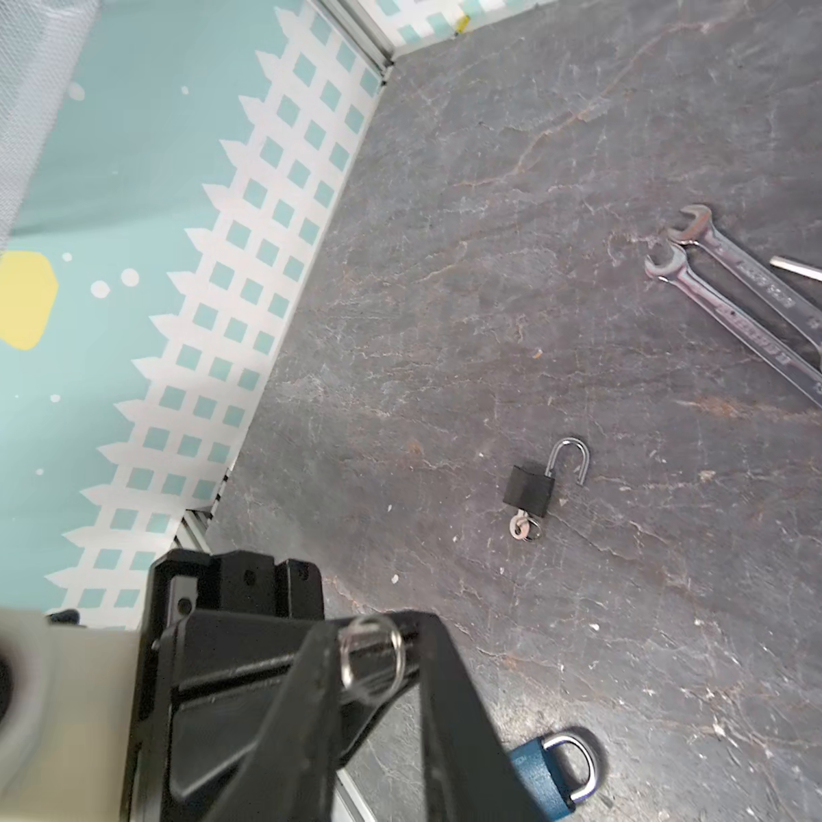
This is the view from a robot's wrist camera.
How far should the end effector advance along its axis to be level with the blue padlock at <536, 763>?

9.6 cm.

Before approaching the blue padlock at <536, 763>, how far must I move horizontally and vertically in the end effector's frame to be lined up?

Right 9.8 cm, down 23.3 cm.

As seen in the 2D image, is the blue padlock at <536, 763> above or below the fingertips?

Below.

